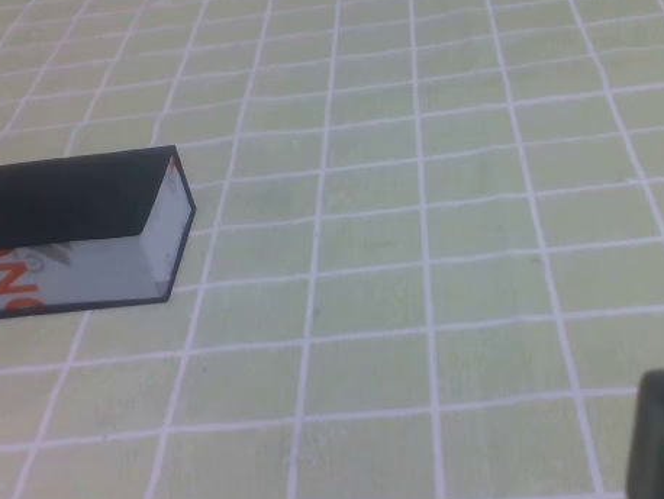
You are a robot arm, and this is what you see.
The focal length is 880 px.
Relative to the camera, the case seen at (45, 238) sits at a depth of 36.0 centimetres.
The distance of the spot at (429, 235) from the case seen at (45, 238) is about 15.7 centimetres.
The camera sees the spot at (36, 412) at a depth of 34.1 centimetres.
